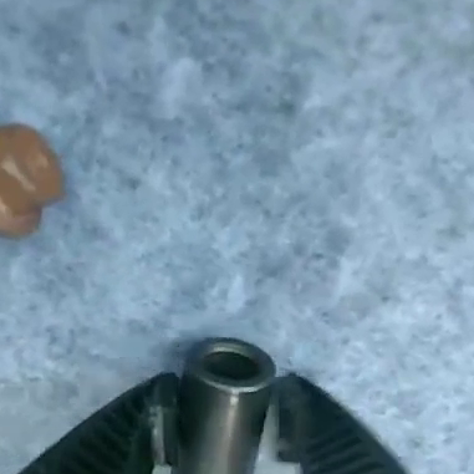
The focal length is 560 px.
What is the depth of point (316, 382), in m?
0.118
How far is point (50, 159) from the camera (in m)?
0.094
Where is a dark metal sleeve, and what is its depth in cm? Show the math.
Position in the image: (229, 373)
Edges: (180, 421), (260, 436)
Size in the image = √((260 − 180)² + (436 − 421)²) = 81 px
True size ≈ 1.6 cm
Depth = focal length × true size / size in the image = 560 × 1.6 / 81 = 11.1 cm
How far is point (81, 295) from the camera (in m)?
0.110
